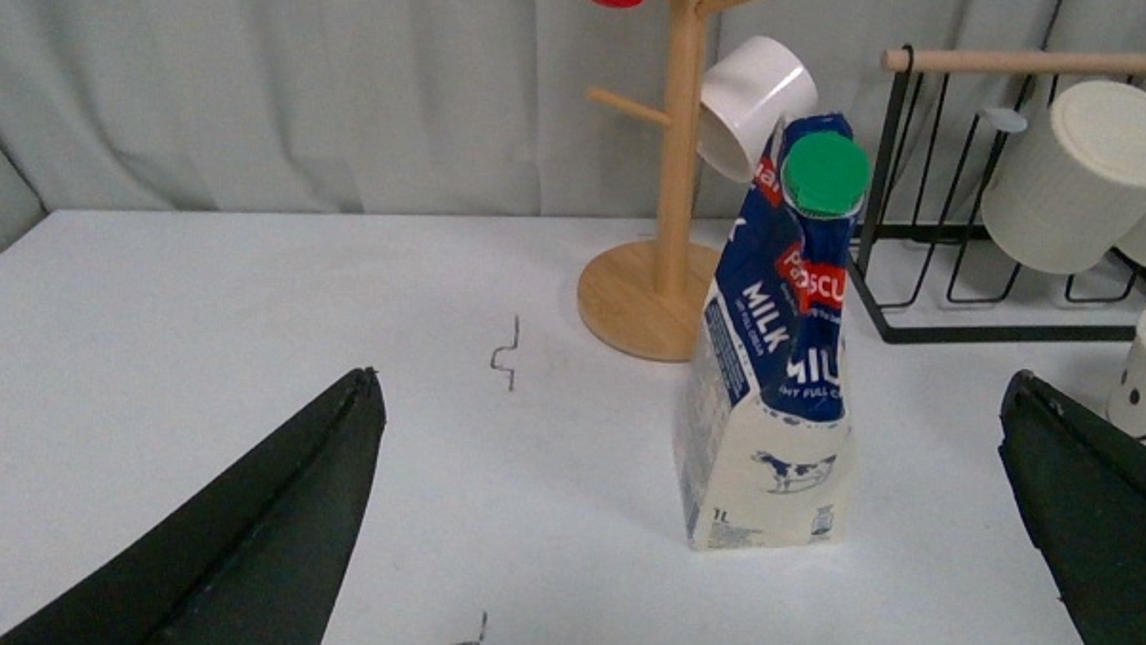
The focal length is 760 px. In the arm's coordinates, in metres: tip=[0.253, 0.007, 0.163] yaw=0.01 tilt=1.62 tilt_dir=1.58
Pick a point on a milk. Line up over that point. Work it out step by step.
Milk: at (777, 343)
Spot straight below the gripper: below the image
Gap right in the image ≈ 0.067 m
Gap up in the image ≈ 0.175 m
Image right, in the arm's axes = (cos(yaw), sin(yaw)) = (cos(0.01), sin(0.01)) = (1.000, 0.010)
Image up, in the arm's axes = (-sin(yaw), cos(yaw)) = (-0.010, 1.000)
Move = gap right × image right + gap up × image up = 0.067 × (1.000, 0.010) + 0.175 × (-0.010, 1.000) = (0.065, 0.176) m
Target = tip + move = (0.253, 0.007) + (0.065, 0.176) = (0.318, 0.183) m
Length of the move = √(0.065² + 0.176²) = 0.188 m
Lined up before moving (within 0.02 m)? 0.188 ≥ 0.02, so no
